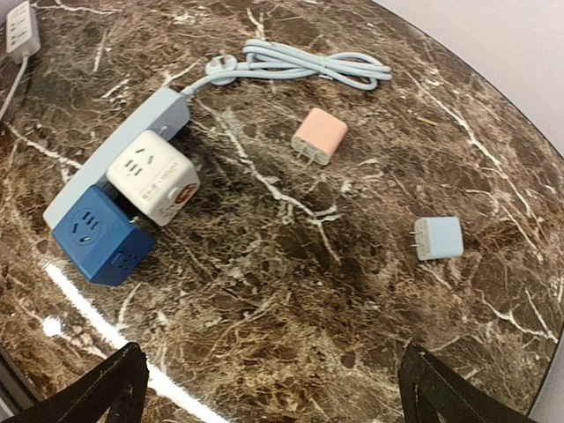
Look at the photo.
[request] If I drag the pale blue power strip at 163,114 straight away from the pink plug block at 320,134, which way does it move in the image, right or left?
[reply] left
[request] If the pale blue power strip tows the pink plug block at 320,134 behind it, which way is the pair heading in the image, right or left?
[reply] left
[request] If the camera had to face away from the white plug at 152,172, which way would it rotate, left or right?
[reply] right
